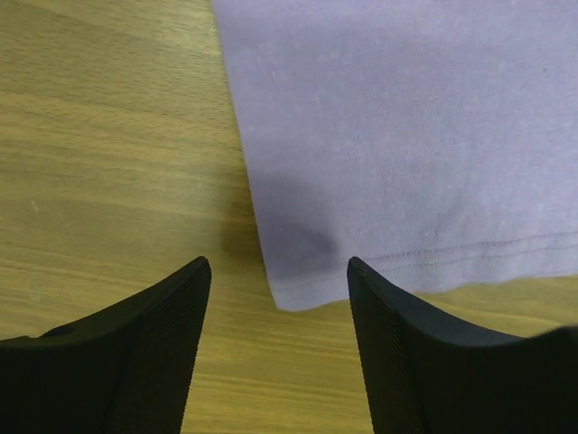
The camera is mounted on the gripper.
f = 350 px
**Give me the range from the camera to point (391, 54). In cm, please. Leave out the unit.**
13.2

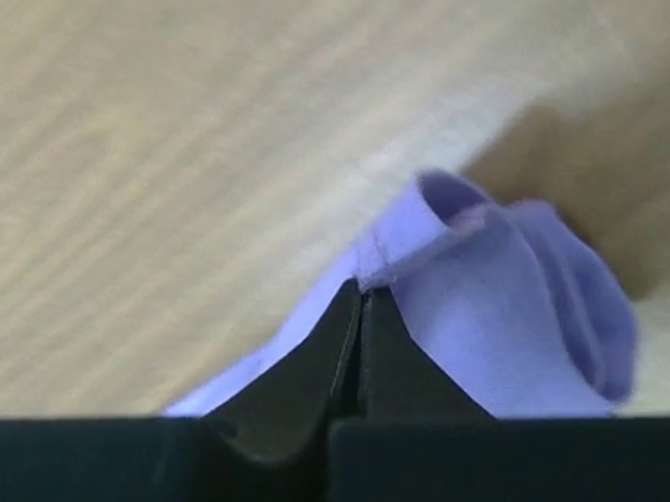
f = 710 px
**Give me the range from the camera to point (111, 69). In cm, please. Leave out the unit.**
22.3

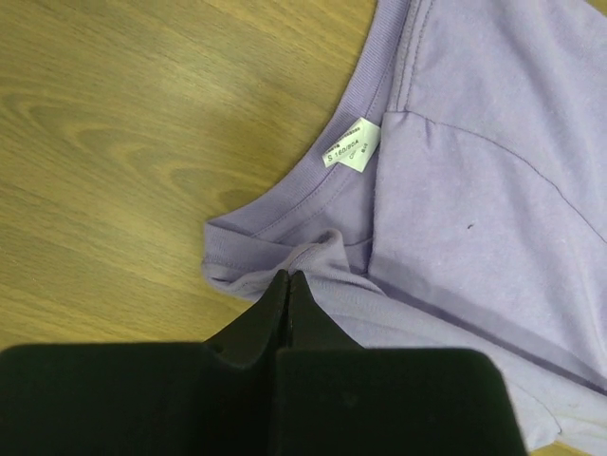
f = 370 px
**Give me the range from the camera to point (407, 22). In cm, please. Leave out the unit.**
17.6

